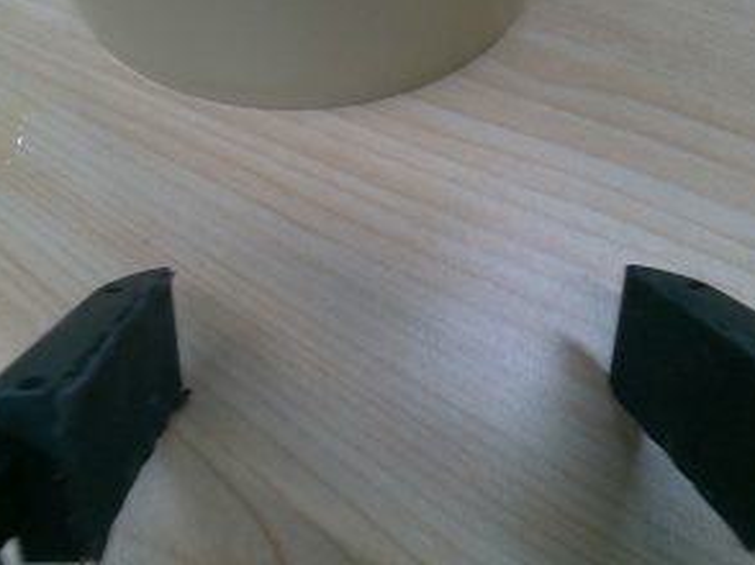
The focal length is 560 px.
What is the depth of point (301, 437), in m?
0.098
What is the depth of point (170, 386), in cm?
9.6
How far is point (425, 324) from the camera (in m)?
0.108
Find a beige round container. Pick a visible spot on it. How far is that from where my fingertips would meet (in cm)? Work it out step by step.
Where the fingertips would meet: pixel (392, 289), depth ≈ 11.2 cm
Beige round container: pixel (255, 26), depth ≈ 11.4 cm
Ahead = object depth - fingertip depth = 11.4 - 11.2 = 0.2 cm
Right of the fingertips ≈ -2.8 cm
Down from the fingertips ≈ -5.3 cm
Total distance = √(ahead² + right² + down²) = √(0.2² + (-2.8)² + (-5.3)²) = 6.0 cm
